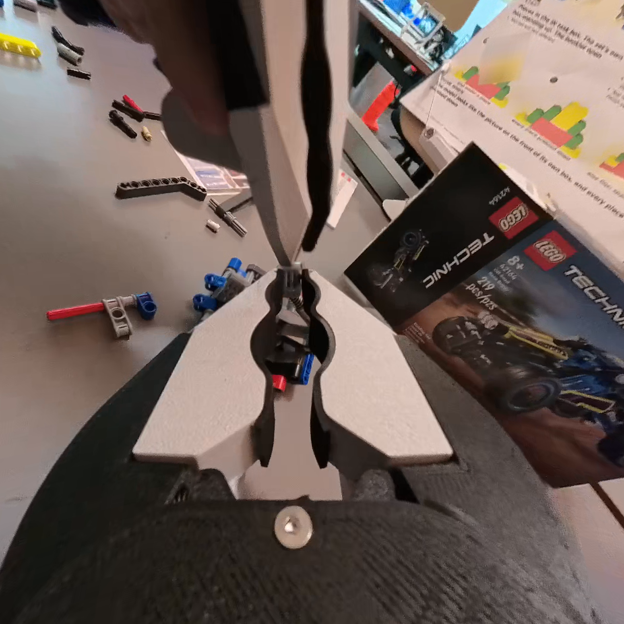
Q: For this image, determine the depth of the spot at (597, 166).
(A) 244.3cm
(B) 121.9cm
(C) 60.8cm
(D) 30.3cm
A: (D) 30.3cm
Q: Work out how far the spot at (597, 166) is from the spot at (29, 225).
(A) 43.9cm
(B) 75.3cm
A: (A) 43.9cm
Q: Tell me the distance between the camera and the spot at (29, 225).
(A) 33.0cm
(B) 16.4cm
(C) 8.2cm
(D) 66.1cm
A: (B) 16.4cm
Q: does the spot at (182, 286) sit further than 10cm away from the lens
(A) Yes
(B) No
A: (A) Yes
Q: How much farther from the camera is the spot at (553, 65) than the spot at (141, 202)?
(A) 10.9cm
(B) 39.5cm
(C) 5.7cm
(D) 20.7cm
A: (A) 10.9cm
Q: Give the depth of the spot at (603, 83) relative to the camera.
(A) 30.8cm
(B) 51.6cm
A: (A) 30.8cm
